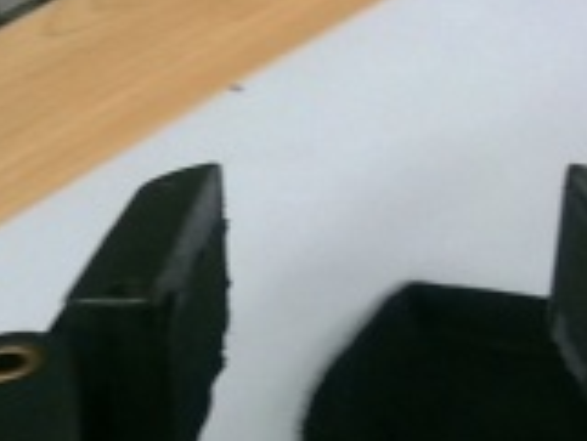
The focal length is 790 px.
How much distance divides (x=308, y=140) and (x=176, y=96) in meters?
0.07

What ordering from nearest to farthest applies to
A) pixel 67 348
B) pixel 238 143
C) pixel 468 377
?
pixel 67 348 → pixel 468 377 → pixel 238 143

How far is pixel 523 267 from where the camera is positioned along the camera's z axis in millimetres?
199

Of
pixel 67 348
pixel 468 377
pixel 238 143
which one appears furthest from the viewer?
pixel 238 143

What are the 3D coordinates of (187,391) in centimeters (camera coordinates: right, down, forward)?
(-1.1, 1.9, 8.7)

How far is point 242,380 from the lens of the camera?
19.5cm

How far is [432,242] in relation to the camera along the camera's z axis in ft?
0.68

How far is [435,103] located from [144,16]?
0.406 feet

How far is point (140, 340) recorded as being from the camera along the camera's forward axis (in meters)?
0.08

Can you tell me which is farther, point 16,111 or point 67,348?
point 16,111

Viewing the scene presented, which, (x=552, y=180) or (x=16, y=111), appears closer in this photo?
(x=552, y=180)

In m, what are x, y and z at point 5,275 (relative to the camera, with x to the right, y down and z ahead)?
(-0.079, 0.015, 0.223)

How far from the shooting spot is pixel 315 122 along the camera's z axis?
234mm

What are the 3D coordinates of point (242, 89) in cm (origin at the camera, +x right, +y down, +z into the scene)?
(-1.5, -4.0, 24.5)

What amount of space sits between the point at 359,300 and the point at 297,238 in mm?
25

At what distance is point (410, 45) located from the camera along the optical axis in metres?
0.24

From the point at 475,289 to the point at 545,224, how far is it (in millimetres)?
30

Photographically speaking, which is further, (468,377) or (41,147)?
(41,147)

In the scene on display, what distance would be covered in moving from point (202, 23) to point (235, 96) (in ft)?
0.20

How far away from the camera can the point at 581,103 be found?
0.22 metres

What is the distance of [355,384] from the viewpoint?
0.601ft

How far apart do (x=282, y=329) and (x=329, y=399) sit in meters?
0.03

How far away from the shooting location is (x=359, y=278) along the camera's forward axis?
20.5 cm
